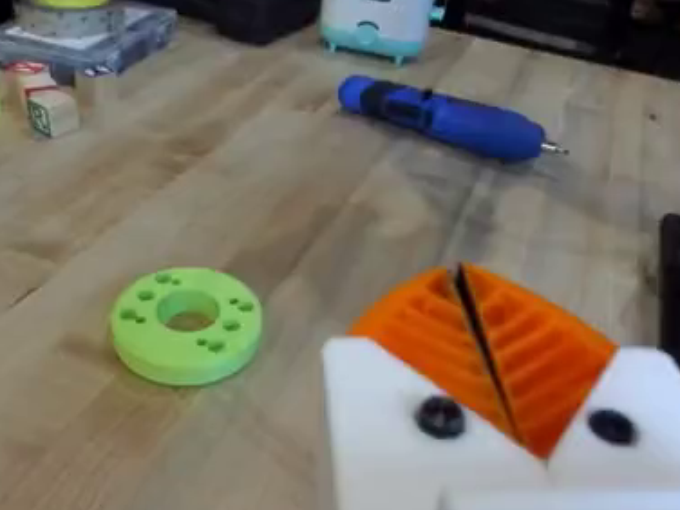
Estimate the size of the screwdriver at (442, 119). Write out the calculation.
Actual size ~ 22.9 cm
Opposite edges: (339, 94), (566, 150)
Size in pixels = sqrt((566 - 339)**2 + (150 - 94)**2) = 234 px
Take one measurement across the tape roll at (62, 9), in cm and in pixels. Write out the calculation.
Actual size ~ 10.2 cm
Opposite edges: (15, 10), (116, 10)
Size in pixels = 116 - 15 = 101 px
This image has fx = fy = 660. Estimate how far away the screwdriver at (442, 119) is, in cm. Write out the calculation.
Distance from the camera = focal length * actual size / size in pixels = 660 * 22.9 / 234 = 64.6 cm
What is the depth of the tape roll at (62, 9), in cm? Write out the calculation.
Distance from the camera = focal length * actual size / size in pixels = 660 * 10.2 / 101 = 66.7 cm
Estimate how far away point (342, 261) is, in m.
0.477
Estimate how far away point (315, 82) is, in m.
0.742
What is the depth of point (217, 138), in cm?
61.2
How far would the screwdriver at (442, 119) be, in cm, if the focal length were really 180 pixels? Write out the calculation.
Distance from the camera = focal length * actual size / size in pixels = 180 * 22.9 / 234 = 17.6 cm
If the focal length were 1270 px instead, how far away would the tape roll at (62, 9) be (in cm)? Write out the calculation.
Distance from the camera = focal length * actual size / size in pixels = 1270 * 10.2 / 101 = 128.3 cm
